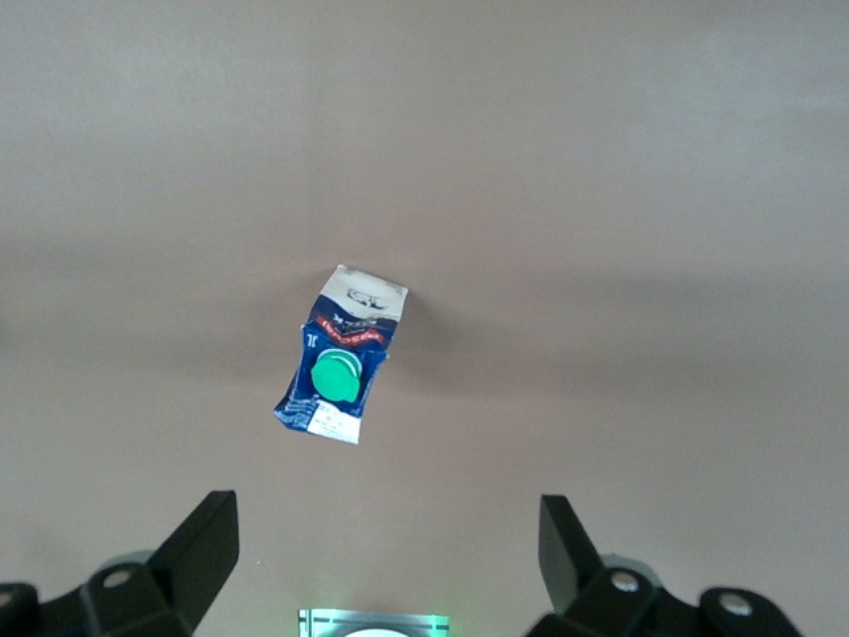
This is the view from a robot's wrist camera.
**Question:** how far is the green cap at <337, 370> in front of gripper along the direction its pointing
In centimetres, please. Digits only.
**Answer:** 17.9

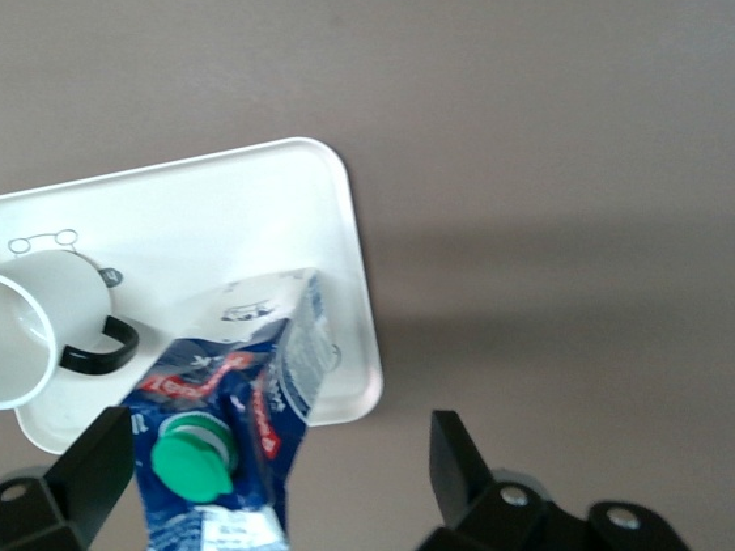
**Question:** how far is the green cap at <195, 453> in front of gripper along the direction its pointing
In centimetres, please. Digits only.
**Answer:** 2.3

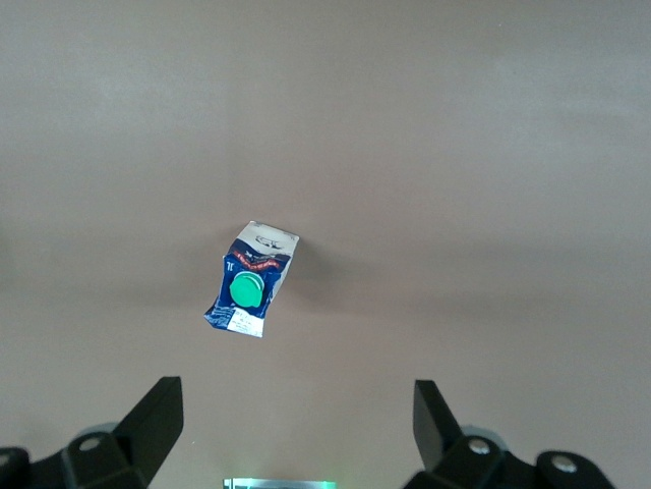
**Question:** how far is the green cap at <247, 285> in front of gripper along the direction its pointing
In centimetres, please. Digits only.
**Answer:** 22.3

